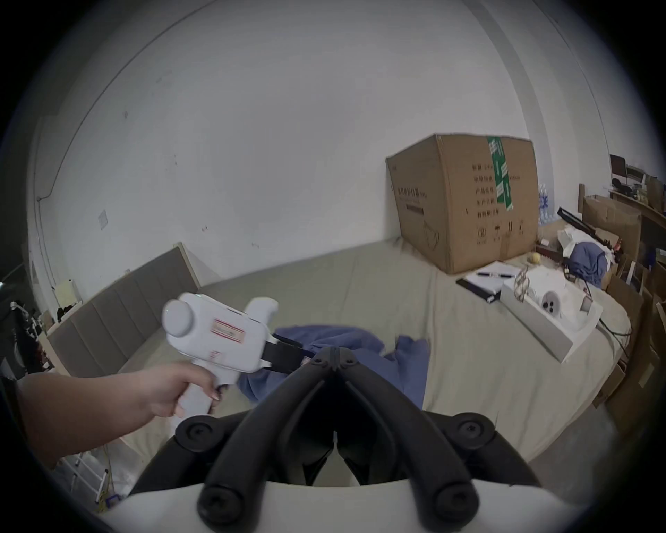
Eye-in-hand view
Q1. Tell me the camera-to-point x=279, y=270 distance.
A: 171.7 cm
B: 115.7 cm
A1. B

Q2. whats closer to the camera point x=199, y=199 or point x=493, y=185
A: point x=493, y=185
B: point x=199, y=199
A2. A

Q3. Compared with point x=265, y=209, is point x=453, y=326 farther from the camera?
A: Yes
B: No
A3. B

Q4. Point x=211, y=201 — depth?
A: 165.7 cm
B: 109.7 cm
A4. B

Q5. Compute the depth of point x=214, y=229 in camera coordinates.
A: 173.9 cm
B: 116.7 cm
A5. B

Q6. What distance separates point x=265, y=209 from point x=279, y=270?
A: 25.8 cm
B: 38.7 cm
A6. B

